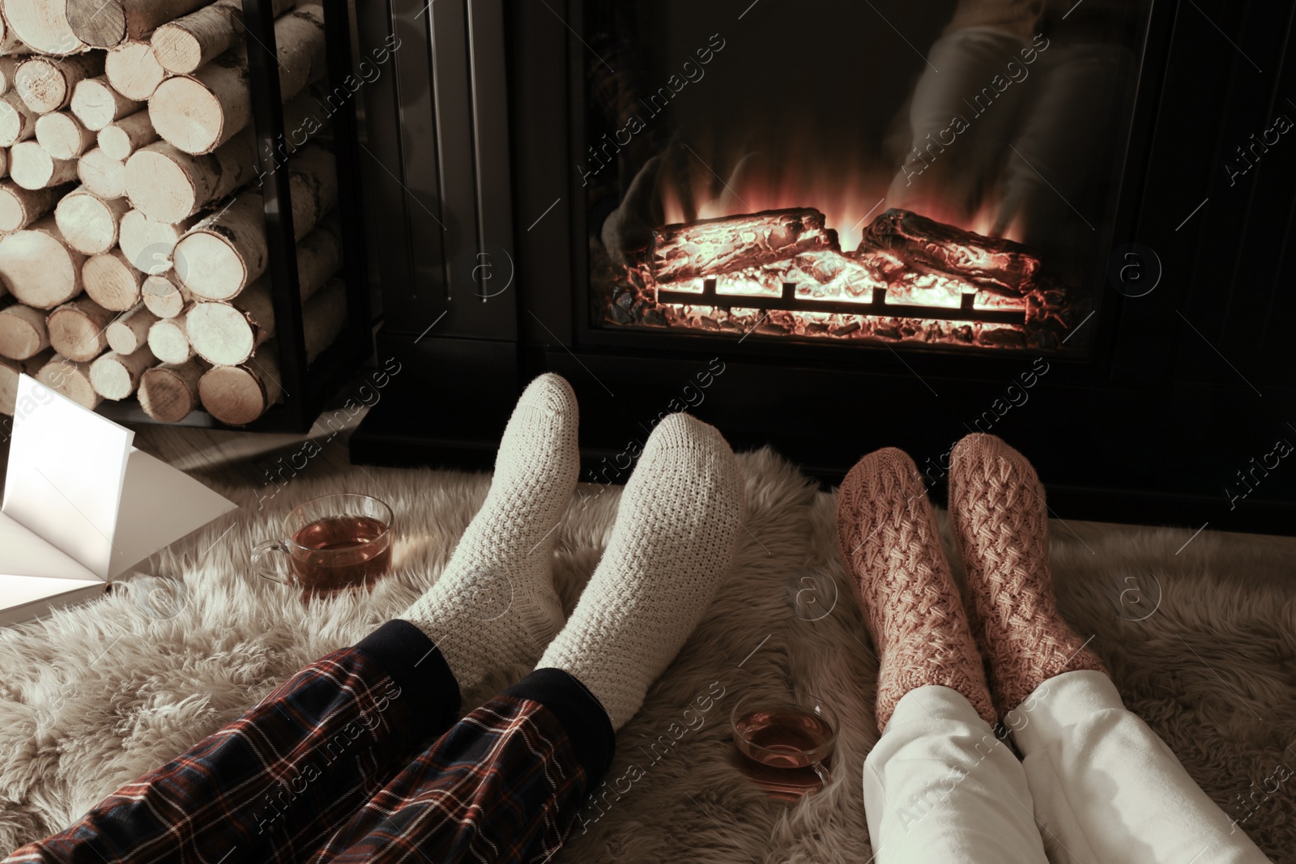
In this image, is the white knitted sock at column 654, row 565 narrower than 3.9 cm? no
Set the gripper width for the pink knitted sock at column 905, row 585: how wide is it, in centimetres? 7.4 cm
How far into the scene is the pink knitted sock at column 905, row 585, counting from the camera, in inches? 46.6 in
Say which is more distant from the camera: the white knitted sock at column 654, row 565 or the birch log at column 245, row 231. the birch log
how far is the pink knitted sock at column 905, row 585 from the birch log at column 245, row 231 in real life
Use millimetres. 699 mm
